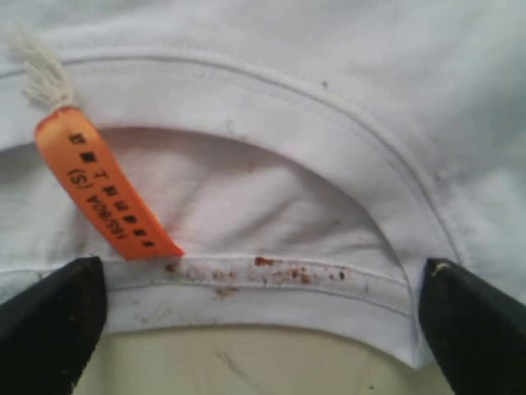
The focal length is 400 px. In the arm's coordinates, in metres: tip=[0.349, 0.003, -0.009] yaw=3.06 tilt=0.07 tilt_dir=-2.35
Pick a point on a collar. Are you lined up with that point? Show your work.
Collar: at (271, 284)
Where the gripper would land: (266, 280)
Gap right in the image ≈ 0.002 m
Gap up in the image ≈ -0.001 m
Image right, in the arm's axes = (cos(yaw), sin(yaw)) = (cos(3.06), sin(3.06)) = (-0.997, 0.082)
Image up, in the arm's axes = (-sin(yaw), cos(yaw)) = (-0.082, -0.997)
Move = gap right × image right + gap up × image up = 0.002 × (-0.997, 0.082) + (-0.001) × (-0.082, -0.997) = (-0.002, 0.001) m
New position = tip + move = (0.349, 0.003) + (-0.002, 0.001) = (0.347, 0.004) m
Distance to move = √((-0.002)² + 0.001²) = 0.002 m
Lined up (within 0.02 m)? 0.002 < 0.02, so yes
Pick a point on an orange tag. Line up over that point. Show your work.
Orange tag: at (102, 185)
Where the gripper would land: (266, 280)
Gap right in the image ≈ -0.042 m
Gap up in the image ≈ 0.035 m
Image right, in the arm's axes = (cos(yaw), sin(yaw)) = (cos(3.06), sin(3.06)) = (-0.997, 0.082)
Image up, in the arm's axes = (-sin(yaw), cos(yaw)) = (-0.082, -0.997)
Move = gap right × image right + gap up × image up = -0.042 × (-0.997, 0.082) + 0.035 × (-0.082, -0.997) = (0.039, -0.038) m
New position = tip + move = (0.349, 0.003) + (0.039, -0.038) = (0.388, -0.035) m
Distance to move = √(0.039² + (-0.038)²) = 0.054 m
Lined up before the move (within 0.02 m)? 0.054 ≥ 0.02, so no
